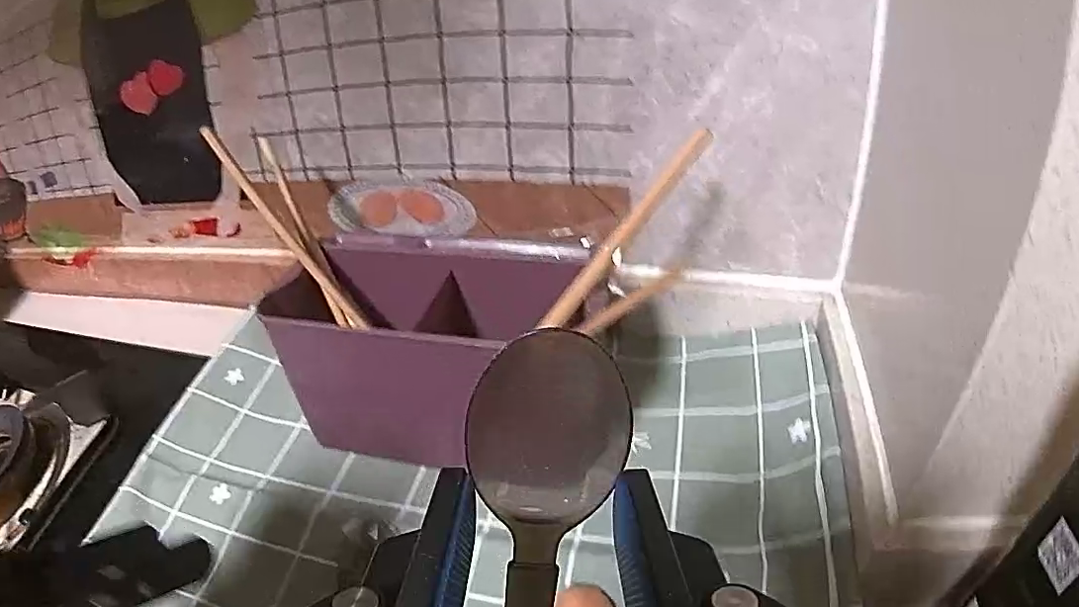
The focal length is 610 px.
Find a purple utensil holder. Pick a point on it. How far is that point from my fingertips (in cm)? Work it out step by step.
Where the fingertips would meet: at (550, 497), depth ≈ 12.9 cm
Purple utensil holder: at (391, 388), depth ≈ 31.8 cm
Forward = object depth - fingertip depth = 31.8 - 12.9 = 18.9 cm
Right of the fingertips ≈ -8.4 cm
Down from the fingertips ≈ -0.5 cm
Straight-line distance = sqrt(forward^2 + right^2 + down^2) = sqrt(18.9^2 + (-8.4)^2 + (-0.5)^2) = 20.7 cm
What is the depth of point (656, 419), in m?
0.376
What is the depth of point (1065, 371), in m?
0.171
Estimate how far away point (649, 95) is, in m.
0.344
